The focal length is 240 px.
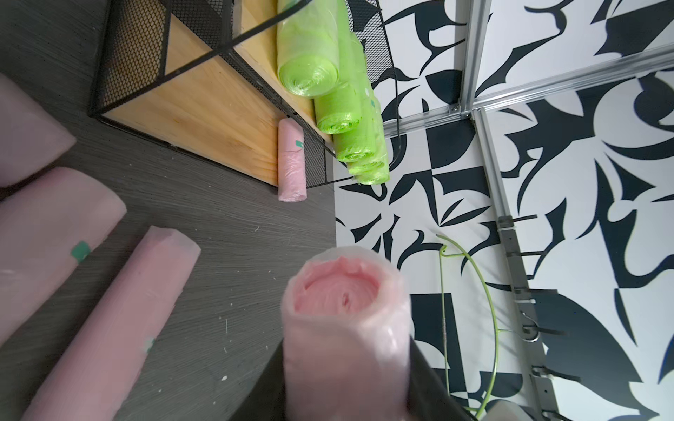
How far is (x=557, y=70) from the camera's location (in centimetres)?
60.7

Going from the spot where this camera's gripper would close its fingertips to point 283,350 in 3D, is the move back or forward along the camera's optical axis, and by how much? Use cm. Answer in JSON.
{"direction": "back", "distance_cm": 1.8}

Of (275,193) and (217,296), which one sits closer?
(217,296)

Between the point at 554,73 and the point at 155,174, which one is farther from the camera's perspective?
the point at 554,73

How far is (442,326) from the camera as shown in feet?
2.018

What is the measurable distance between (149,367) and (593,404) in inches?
31.36

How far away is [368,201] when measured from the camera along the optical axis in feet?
2.509

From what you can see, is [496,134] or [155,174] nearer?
[155,174]

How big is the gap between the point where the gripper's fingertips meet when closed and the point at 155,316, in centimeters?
19.4

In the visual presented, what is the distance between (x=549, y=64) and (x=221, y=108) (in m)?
0.756

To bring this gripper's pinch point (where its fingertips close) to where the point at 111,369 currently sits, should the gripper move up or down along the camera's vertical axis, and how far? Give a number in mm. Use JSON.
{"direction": "down", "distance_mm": 62}

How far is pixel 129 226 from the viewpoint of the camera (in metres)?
0.226

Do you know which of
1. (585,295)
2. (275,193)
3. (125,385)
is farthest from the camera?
(585,295)

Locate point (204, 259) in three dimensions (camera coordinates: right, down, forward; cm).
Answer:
(-17.4, 6.7, 29.6)

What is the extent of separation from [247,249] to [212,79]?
235 mm

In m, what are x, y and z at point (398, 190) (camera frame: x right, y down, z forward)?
(0.175, -0.037, 0.739)

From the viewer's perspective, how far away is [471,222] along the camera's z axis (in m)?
0.647

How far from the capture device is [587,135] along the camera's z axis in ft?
1.962

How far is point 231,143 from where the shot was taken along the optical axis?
0.345 m

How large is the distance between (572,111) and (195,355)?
0.939 m

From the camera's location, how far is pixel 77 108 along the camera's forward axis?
0.201m

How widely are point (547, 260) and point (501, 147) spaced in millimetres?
295

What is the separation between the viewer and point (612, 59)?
1.897ft

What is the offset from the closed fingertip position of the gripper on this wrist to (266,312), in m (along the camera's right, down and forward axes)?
(-0.126, 0.118, 0.292)

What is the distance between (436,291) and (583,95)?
624mm

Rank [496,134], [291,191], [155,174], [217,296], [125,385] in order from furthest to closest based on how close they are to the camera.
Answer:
[496,134]
[291,191]
[217,296]
[155,174]
[125,385]

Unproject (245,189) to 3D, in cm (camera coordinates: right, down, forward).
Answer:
(-15.7, -1.9, 38.0)
